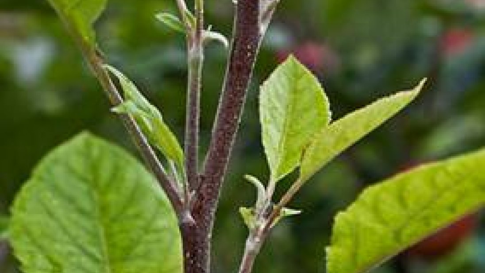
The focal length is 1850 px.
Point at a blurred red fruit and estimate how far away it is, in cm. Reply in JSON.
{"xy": [443, 234], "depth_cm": 121.1}
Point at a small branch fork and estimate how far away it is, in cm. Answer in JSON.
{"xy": [132, 126], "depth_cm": 52.7}
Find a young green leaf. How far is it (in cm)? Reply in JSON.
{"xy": [290, 115], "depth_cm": 54.7}
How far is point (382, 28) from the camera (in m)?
1.27
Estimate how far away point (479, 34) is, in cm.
132.7
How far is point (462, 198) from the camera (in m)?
0.53
